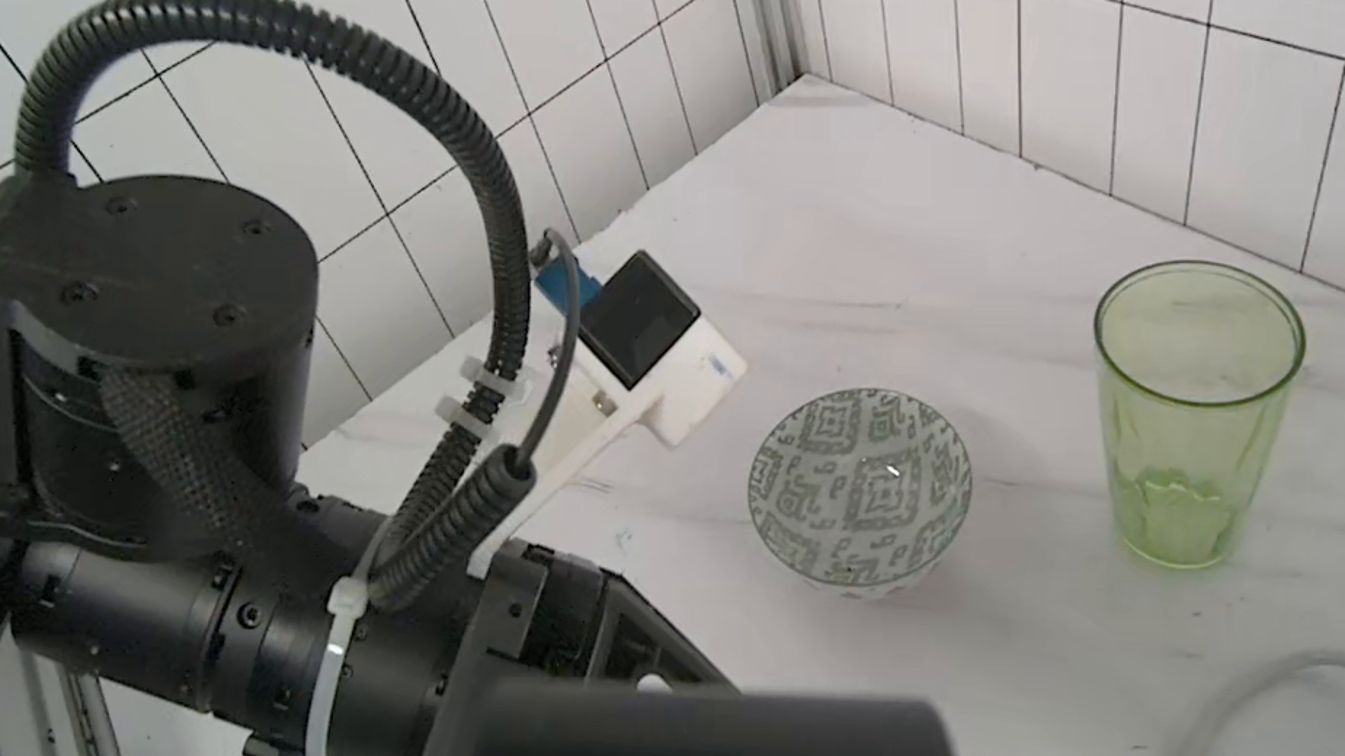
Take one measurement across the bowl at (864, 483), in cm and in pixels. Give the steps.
Actual size ≈ 11.2 cm
Edge pixels: (801, 576), (919, 400)
Size in pixels = √((919 − 801)² + (576 − 400)²) = 212 px
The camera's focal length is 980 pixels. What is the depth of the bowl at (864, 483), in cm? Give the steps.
Depth = focal length × actual size / size in pixels = 980 × 11.2 / 212 = 51.8 cm
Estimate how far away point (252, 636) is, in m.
0.225
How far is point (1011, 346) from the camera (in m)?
0.632
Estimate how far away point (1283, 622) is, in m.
0.475
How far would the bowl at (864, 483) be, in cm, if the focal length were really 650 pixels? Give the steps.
Depth = focal length × actual size / size in pixels = 650 × 11.2 / 212 = 34.3 cm
